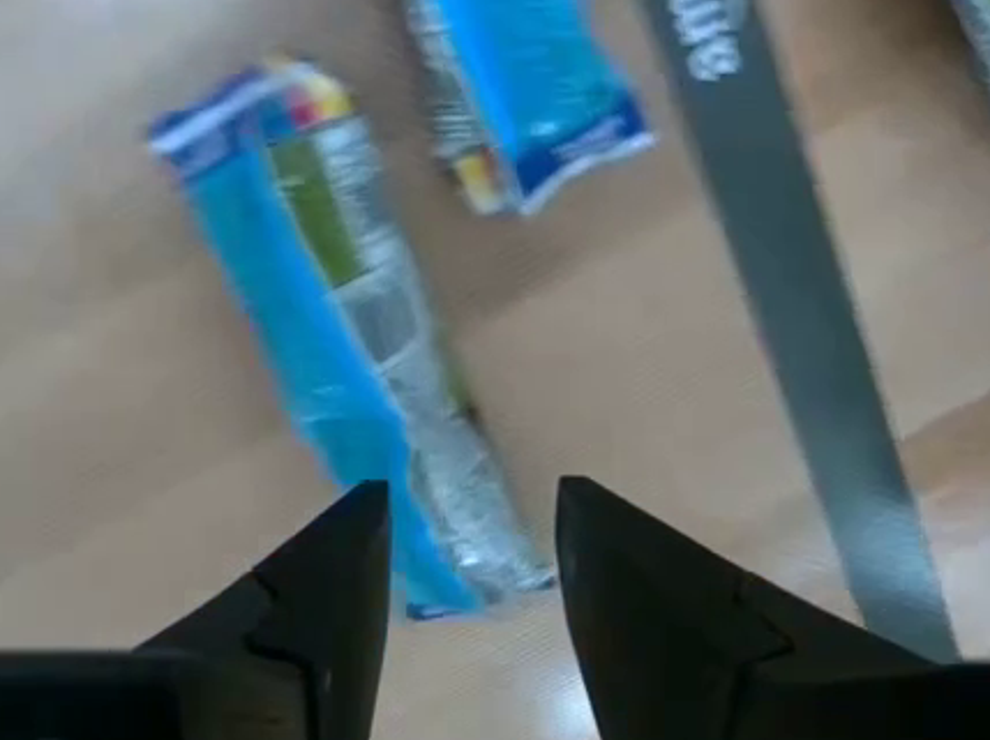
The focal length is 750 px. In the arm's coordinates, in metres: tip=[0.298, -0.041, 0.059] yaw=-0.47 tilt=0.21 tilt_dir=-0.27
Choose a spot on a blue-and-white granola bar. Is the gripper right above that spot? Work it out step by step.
Blue-and-white granola bar: at (340, 330)
Spot straight below the gripper: (412, 405)
Error right in the picture ≈ -0.015 m
Error up in the picture ≈ 0.016 m
Picture right, in the arm's axes = (cos(yaw), sin(yaw)) = (cos(-0.47), sin(-0.47)) = (0.892, -0.453)
Picture up, in the arm's axes = (-sin(yaw), cos(yaw)) = (0.453, 0.892)
Move = error right * picture right + error up * picture up = -0.015 * (0.892, -0.453) + 0.016 * (0.453, 0.892) = (-0.006, 0.021) m
New position = tip + move = (0.298, -0.041) + (-0.006, 0.021) = (0.292, -0.020) m
Distance to move = sqrt((-0.006)^2 + 0.021^2) = 0.022 m
Lined up (within 0.02 m)? 0.022 >= 0.02, so no
